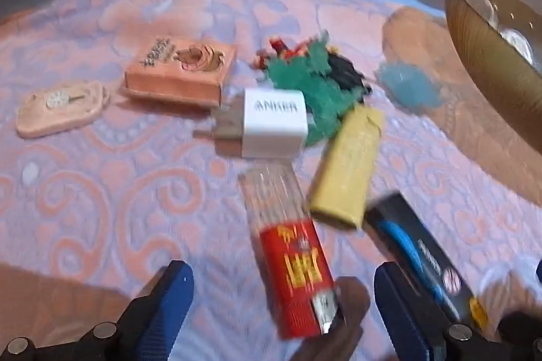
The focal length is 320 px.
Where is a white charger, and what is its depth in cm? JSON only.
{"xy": [273, 123], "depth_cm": 13.7}
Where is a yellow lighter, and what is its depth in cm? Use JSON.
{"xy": [347, 168], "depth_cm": 14.8}
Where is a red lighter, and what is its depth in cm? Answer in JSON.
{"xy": [294, 257], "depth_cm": 11.9}
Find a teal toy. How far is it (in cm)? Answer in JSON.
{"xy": [410, 86], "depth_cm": 19.5}
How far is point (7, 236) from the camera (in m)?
0.11
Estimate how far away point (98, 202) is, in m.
0.13
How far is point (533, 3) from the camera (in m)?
0.41
